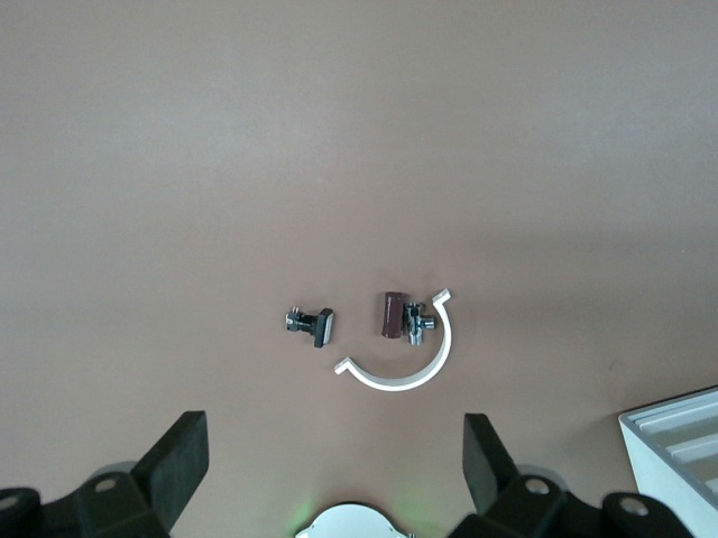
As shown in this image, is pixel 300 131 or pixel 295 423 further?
pixel 295 423

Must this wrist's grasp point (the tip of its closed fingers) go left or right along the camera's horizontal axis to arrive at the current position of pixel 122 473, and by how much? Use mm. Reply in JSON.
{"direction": "left", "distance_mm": 53}

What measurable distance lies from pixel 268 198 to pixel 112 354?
342mm

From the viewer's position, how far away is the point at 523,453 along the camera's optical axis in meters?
0.664

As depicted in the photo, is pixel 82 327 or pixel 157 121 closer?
pixel 157 121

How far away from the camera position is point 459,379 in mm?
642

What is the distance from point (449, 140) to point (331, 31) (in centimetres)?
20.4

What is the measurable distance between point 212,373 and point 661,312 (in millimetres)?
658

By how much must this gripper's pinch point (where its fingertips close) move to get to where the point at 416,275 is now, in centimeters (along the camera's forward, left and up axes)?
(44.7, -8.6, 6.0)

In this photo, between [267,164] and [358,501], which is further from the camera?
[358,501]

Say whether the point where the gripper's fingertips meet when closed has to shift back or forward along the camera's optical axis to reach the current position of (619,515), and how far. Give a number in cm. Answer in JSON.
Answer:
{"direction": "back", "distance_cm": 7.0}

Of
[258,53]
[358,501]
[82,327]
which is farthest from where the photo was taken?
[358,501]

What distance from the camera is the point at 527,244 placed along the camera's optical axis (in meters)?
0.596

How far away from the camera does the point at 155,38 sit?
55.7cm

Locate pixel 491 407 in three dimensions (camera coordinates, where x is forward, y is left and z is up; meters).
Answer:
(0.650, -0.194, -0.200)

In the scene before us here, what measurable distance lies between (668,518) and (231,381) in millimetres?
632

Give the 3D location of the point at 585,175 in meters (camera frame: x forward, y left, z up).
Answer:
(0.574, -0.295, 0.131)

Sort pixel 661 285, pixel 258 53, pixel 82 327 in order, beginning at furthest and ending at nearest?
pixel 82 327
pixel 661 285
pixel 258 53

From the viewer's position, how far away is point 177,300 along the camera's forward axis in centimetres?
63.3

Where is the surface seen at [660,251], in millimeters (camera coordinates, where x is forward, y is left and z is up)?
(591, -409, 31)

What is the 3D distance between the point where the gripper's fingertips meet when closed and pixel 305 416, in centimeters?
53.0

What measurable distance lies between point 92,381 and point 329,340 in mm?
376

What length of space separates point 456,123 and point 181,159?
1.219ft

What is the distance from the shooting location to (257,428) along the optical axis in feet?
2.208

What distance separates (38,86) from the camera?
0.575 metres

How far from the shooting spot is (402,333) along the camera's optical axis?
0.615 m

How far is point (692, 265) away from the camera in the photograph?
1.949 ft
